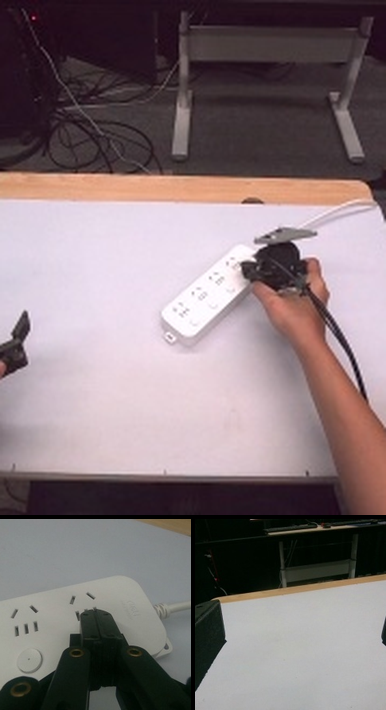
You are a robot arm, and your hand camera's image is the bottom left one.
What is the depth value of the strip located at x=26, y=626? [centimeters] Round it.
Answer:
11 cm.
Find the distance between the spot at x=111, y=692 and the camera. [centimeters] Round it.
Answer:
12 cm.
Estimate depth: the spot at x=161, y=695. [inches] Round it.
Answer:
2 in.
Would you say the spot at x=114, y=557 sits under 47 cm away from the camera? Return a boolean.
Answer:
True
